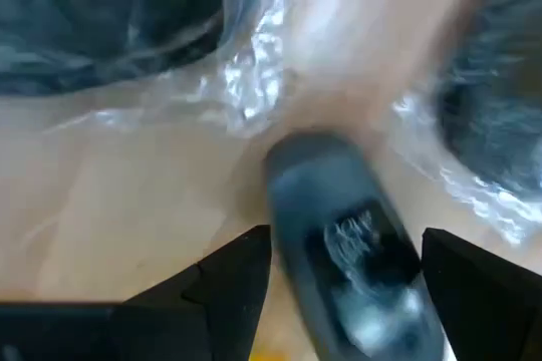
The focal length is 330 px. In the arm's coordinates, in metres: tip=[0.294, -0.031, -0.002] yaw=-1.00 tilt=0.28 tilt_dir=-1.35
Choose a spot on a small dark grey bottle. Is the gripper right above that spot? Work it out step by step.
Small dark grey bottle: at (339, 262)
Where the gripper would land: (346, 237)
Offset right in the picture ≈ -0.007 m
Offset up in the picture ≈ 0.003 m
Picture right, in the arm's axes = (cos(yaw), sin(yaw)) = (cos(-1.00), sin(-1.00)) = (0.540, -0.841)
Picture up, in the arm's axes = (-sin(yaw), cos(yaw)) = (0.841, 0.540)
Move = offset right × picture right + offset up × picture up = -0.007 × (0.540, -0.841) + 0.003 × (0.841, 0.540) = (-0.001, 0.008) m
Goal = tip + move = (0.294, -0.031) + (-0.001, 0.008) = (0.293, -0.023) m
Distance to move = √((-0.001)² + 0.008²) = 0.008 m
Lined up (within 0.02 m)? 0.008 < 0.02, so yes
